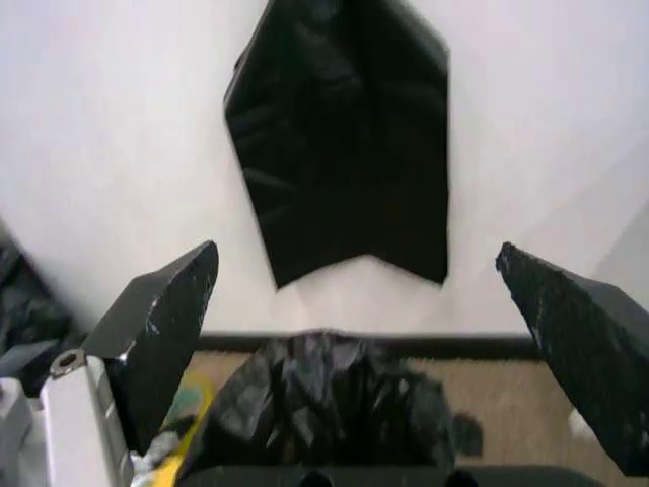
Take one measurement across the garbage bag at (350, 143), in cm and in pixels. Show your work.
Real span ≈ 28.7 cm
Edges: (233, 143), (446, 143)
Span in pixels = 446 - 233 = 213 px
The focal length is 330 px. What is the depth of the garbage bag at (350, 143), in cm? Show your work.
Distance = focal length * real span / span in pixels = 330 * 28.7 / 213 = 44.5 cm
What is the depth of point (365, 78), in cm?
40.8
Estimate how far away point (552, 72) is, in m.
0.406
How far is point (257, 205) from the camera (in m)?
0.514
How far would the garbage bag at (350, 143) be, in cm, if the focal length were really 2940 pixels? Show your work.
Distance = focal length * real span / span in pixels = 2940 * 28.7 / 213 = 396.1 cm
